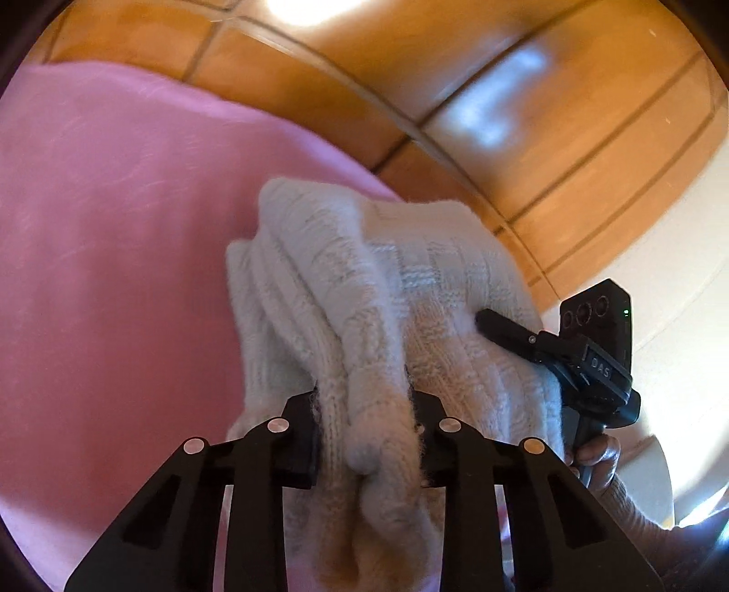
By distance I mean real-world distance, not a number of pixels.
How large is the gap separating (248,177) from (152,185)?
0.112 m

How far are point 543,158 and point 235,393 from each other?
705 millimetres

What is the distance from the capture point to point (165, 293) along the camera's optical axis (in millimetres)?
143

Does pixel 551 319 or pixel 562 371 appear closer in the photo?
pixel 562 371

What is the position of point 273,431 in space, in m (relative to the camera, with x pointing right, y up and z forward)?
(-0.027, -0.038, 0.076)

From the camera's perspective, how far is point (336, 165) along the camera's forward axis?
41.3 cm

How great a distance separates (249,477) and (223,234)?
0.192 m

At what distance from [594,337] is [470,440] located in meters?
0.201

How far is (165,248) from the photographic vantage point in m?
0.156

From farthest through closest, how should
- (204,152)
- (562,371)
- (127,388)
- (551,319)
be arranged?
(551,319) > (204,152) > (562,371) > (127,388)

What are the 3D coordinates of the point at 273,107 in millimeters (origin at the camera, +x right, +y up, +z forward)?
(-143, 311, 350)

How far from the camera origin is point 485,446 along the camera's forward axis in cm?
6.9

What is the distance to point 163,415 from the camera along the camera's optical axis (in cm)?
10.7

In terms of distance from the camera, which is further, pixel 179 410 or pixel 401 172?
pixel 401 172

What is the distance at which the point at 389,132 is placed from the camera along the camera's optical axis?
42.4 cm

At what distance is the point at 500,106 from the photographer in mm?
387

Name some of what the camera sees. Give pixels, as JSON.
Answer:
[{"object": "white knitted garment", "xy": [364, 291]}, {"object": "pink blanket", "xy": [114, 237]}]

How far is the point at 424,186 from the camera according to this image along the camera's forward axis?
1.741 feet
